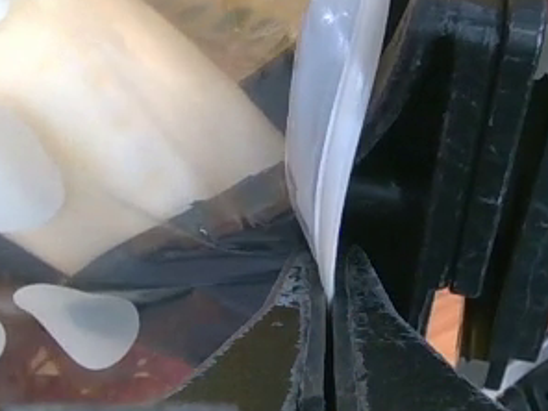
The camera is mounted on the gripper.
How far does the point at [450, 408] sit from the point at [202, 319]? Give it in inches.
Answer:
About 3.9 inches.
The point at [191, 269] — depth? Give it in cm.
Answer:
About 16.7 centimeters.
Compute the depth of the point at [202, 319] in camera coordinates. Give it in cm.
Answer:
About 17.1 centimeters.
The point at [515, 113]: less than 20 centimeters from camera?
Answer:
Yes.
